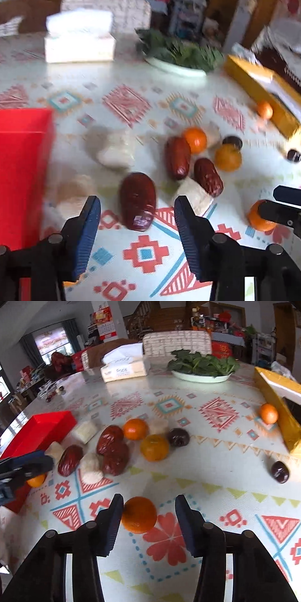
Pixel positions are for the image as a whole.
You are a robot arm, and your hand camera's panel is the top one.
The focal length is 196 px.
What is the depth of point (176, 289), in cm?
12.7
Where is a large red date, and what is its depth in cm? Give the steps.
Position in the image: (138, 202)
Edges: (118, 203), (157, 200)
Span in pixels = sqrt((157 - 118)**2 + (203 - 200)**2) = 39 px
Actual span ~ 3.1 cm
Distance from the camera = focal length * actual span / span in pixels = 196 * 3.1 / 39 = 15.6 cm
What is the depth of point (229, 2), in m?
2.420
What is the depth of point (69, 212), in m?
0.144
